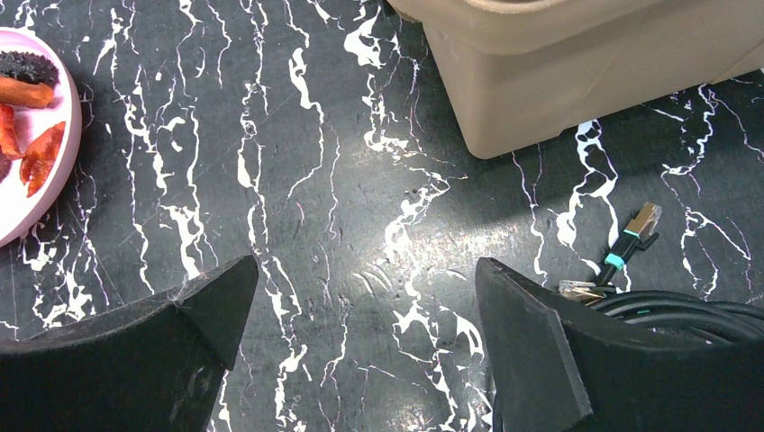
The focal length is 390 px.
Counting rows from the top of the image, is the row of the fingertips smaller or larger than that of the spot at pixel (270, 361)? smaller
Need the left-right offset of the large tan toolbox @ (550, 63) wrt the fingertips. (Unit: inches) right 2.9
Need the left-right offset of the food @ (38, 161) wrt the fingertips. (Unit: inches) left 10.3
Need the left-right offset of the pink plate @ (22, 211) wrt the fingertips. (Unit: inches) left 10.9
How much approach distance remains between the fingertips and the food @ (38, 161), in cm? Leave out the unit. 15.1
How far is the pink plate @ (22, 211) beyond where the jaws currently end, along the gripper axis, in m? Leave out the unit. 0.123
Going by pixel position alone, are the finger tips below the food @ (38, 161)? yes
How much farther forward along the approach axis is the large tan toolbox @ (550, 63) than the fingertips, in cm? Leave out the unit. 5.7
